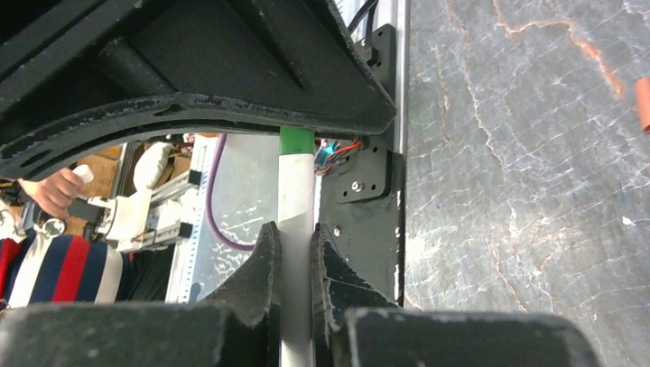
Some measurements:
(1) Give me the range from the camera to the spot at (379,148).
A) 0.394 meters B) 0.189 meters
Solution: A
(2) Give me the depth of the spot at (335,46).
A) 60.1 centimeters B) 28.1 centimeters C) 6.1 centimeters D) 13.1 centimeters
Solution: D
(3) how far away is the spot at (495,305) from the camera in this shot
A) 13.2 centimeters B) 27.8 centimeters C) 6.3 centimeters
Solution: B
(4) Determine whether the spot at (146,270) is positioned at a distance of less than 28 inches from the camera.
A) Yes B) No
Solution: B
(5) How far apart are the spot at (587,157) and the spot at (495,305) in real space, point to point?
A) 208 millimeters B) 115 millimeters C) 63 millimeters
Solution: B
